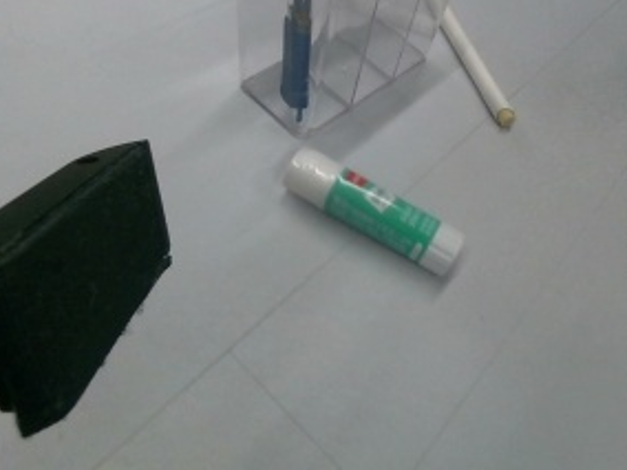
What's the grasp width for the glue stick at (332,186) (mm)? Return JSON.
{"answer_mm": 24}

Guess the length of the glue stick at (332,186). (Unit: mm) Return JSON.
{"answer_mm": 96}

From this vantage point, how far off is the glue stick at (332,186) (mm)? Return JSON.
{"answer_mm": 243}

